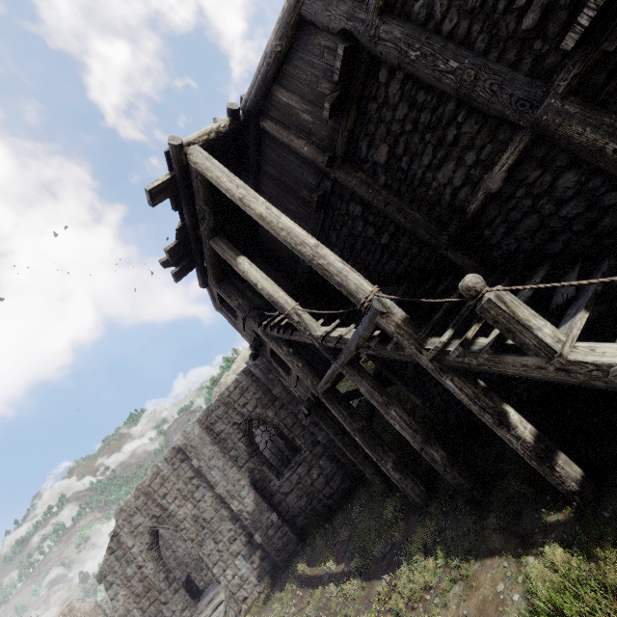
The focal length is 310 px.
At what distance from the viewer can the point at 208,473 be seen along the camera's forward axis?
14508 millimetres

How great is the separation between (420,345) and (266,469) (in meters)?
12.6

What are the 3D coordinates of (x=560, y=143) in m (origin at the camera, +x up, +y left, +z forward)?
(2.08, -3.17, 3.88)

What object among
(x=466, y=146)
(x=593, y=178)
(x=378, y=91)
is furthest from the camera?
(x=378, y=91)

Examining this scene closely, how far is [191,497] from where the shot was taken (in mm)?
14711

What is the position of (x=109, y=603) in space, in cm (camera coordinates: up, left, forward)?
(-1970, 1327, 2056)

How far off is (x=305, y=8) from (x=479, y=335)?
22.7 ft

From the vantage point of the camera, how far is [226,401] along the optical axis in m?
15.5

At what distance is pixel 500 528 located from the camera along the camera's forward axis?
500 cm

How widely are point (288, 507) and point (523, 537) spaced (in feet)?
38.6

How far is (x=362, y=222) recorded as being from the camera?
23.3ft

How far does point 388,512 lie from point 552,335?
27.2 feet

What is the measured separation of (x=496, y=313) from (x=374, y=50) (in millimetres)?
4442

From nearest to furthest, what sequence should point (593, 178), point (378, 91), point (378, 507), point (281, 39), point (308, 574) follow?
point (593, 178) → point (378, 91) → point (281, 39) → point (378, 507) → point (308, 574)

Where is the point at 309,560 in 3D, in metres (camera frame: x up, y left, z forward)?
(-9.77, -0.06, 11.96)

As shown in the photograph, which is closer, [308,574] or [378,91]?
[378,91]

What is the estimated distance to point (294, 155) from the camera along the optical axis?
24.6 ft

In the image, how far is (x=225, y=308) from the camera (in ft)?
38.0

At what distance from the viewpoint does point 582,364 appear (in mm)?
3135

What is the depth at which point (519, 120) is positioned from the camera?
13.2 feet

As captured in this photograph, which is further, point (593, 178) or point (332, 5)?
point (332, 5)

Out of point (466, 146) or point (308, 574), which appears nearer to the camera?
point (466, 146)

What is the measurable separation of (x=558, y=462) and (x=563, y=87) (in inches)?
185
